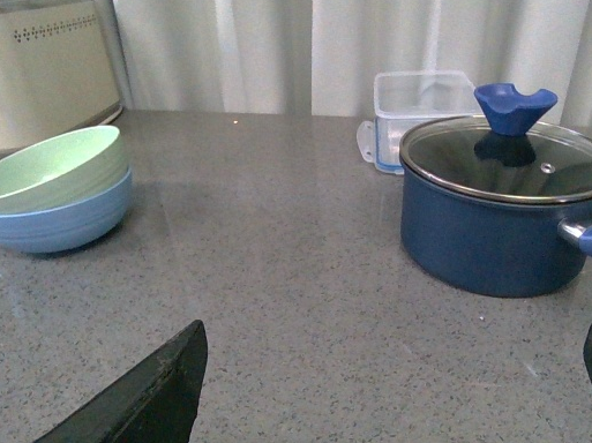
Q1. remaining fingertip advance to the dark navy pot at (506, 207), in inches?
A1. The dark navy pot at (506, 207): 7.5 in.

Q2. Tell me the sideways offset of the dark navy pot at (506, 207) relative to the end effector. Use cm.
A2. Just about 9.3 cm to the right.

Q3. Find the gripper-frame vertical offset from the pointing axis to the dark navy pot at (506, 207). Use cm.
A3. It's 6.6 cm down.

